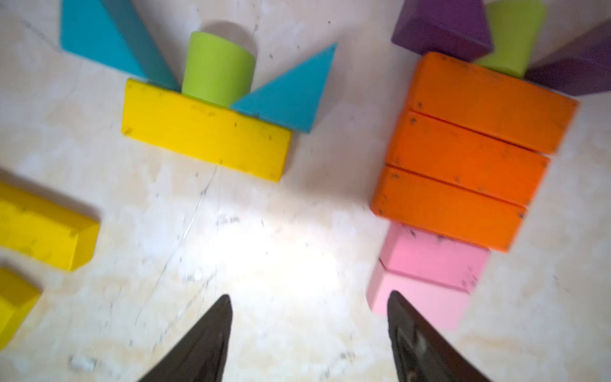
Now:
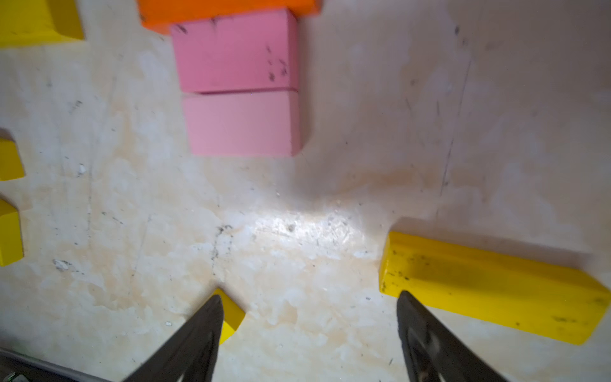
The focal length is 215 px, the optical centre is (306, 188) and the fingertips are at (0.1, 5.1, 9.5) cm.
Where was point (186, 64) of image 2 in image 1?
[402, 253]
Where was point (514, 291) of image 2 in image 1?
out of view
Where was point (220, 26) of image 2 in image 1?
[443, 243]
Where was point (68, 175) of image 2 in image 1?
[170, 276]
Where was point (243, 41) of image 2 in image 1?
[455, 257]
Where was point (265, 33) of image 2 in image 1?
[471, 259]
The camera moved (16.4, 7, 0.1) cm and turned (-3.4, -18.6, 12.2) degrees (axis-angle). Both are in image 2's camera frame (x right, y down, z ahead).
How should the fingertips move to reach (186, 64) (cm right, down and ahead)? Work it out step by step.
Match in image 1: (402, 253)
Lens distortion: small
Without the rotation = (402, 253) rotated by (3.4, 18.6, -12.2) degrees = (516, 218)
Shift in x = 516 - 186 = 330 px
Pixels from centre = 516 - 306 = 210 px
Depth = (focal length * move right - pixels from centre * move ahead) / shift = (215 * 16.4 - 210 * 0.1) / 330 = (3526 - 21) / 330 = 3505 / 330 = 10.6 cm
Right of the camera ~ -6.0 cm
Down from the camera ~ -5.7 cm
From the fingertips = (right, down, depth) - fingertips = (-6.0, -5.7, 10.6) - (0.1, 5.1, 9.5) = (-6.1, -10.8, 1.1) cm
Between the fingers? no
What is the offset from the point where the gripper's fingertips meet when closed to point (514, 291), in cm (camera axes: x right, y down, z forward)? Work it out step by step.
Match in image 1: out of view, so can't triangulate
Estimated depth ~ 10.3 cm
Right of the camera ~ 10.0 cm
Down from the camera ~ 4.7 cm
From the fingertips = (right, down, depth) - fingertips = (10.0, 4.7, 10.3) - (0.1, 5.1, 9.5) = (9.9, -0.4, 0.8) cm
Between the fingers? no
